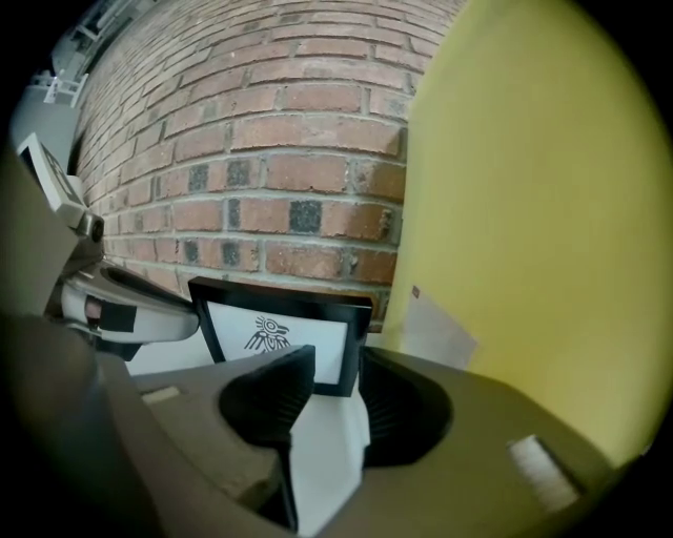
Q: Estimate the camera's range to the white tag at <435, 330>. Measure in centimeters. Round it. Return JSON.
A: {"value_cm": 10}
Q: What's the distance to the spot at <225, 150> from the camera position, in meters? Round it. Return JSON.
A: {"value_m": 0.17}
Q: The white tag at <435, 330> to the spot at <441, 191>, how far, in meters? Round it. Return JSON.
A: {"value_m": 0.10}
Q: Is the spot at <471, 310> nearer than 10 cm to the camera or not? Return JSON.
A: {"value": true}
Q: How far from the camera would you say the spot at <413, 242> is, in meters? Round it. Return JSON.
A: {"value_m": 0.15}
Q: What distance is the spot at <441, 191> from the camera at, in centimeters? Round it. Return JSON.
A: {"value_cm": 10}
